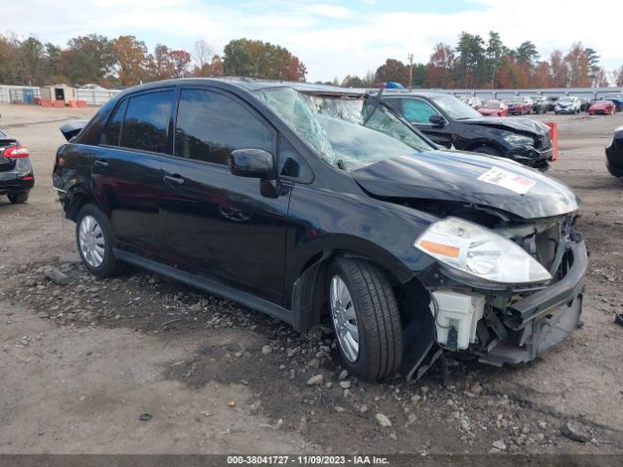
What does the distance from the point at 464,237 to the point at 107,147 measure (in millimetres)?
3521

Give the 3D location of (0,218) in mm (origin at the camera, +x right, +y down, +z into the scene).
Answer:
(-4782, -232, 8688)

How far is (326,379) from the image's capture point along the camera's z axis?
3432mm

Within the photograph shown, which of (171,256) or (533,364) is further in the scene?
(171,256)

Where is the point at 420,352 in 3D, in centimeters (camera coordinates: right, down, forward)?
(60, 66, 312)

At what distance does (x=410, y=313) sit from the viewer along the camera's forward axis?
325 cm

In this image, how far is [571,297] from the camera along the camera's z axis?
10.8ft

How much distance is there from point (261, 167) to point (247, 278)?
84cm

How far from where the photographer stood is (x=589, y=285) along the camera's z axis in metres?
4.96

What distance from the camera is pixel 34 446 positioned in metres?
2.88

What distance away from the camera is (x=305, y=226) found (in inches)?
135

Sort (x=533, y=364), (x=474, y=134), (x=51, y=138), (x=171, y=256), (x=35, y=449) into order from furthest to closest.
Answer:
(x=51, y=138) → (x=474, y=134) → (x=171, y=256) → (x=533, y=364) → (x=35, y=449)

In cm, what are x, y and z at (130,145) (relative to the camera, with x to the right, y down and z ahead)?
(-155, -76, 486)

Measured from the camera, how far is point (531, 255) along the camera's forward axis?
316 centimetres

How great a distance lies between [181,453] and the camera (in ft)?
9.14

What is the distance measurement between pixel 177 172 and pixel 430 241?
84.7 inches

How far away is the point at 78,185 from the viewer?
541 cm

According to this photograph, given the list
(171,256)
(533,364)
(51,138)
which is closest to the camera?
(533,364)

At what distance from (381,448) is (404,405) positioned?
1.33 feet

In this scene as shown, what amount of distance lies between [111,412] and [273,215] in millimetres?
1487

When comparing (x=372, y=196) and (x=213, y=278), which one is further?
(x=213, y=278)

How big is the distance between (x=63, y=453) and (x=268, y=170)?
6.25ft
